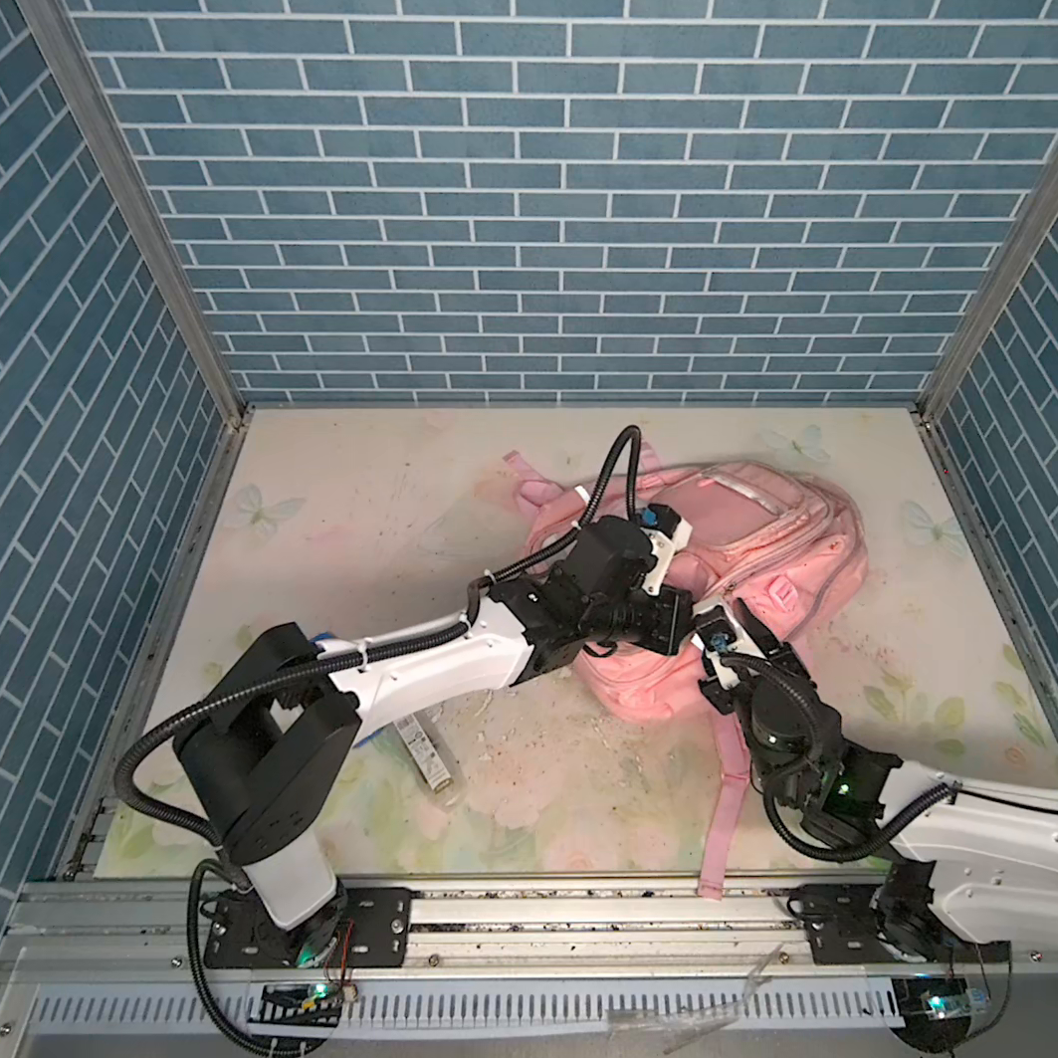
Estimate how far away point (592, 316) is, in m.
1.128
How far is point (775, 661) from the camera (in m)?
0.726
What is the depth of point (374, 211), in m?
0.997
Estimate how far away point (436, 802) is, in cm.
82.5
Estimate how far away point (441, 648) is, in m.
0.543
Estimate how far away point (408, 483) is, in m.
1.132
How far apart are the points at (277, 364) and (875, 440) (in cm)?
100.1
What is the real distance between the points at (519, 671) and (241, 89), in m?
0.758
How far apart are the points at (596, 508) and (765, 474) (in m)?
0.368
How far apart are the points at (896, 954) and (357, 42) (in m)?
1.127
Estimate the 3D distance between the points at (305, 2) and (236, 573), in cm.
72.1
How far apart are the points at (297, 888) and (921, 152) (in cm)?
107.6
